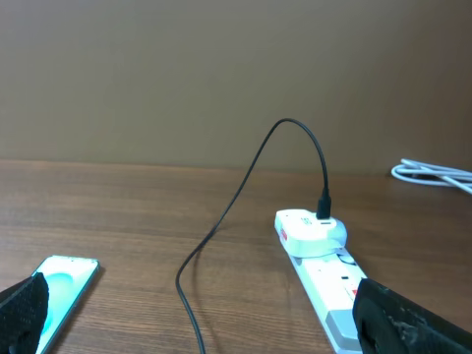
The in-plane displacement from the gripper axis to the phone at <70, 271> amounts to 14.9 centimeters left and 17.5 centimeters down.
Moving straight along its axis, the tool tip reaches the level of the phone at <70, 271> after 20.7 centimeters.
